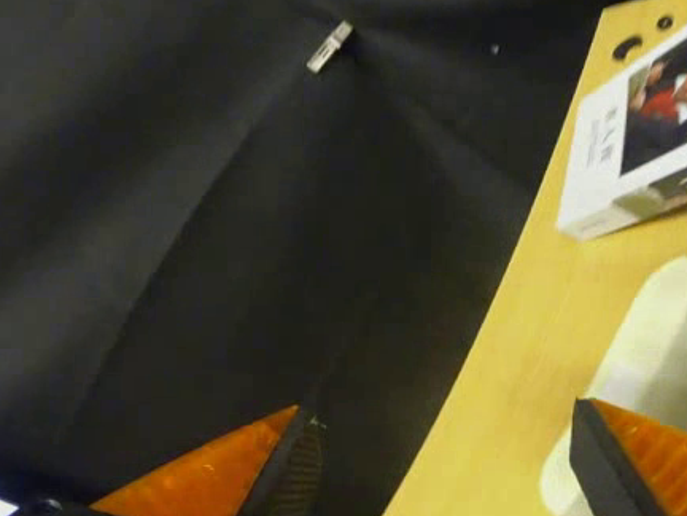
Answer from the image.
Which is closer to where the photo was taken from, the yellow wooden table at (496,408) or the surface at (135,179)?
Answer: Of the surface at (135,179) and the yellow wooden table at (496,408), the one nearer the lens is the yellow wooden table at (496,408).
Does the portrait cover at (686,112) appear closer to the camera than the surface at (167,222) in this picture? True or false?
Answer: True
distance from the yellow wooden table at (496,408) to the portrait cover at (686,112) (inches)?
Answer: The segment joining the yellow wooden table at (496,408) and the portrait cover at (686,112) has a length of 14.5 inches.
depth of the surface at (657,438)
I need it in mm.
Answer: In this image, the depth of the surface at (657,438) is roughly 107 millimetres.
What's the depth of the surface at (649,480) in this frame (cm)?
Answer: The estimated depth of the surface at (649,480) from the camera is 9.0 centimetres.
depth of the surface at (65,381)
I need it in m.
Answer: In camera coordinates, the surface at (65,381) has a depth of 0.731 metres.
